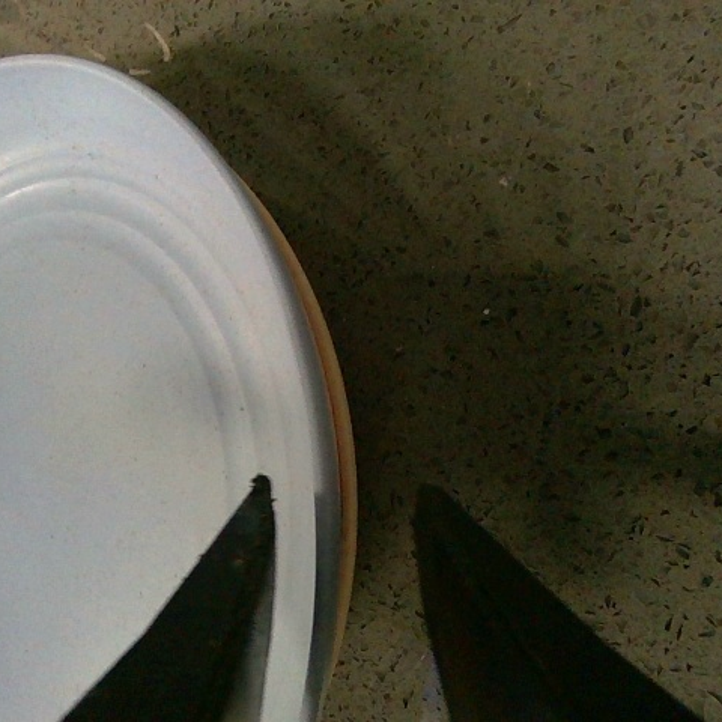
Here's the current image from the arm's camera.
What's the distance between the gripper's fingertips and the light blue plate seen at <30, 423>, in centimetres? Digits only.
Answer:
10.6
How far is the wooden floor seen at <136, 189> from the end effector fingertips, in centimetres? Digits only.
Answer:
not in view
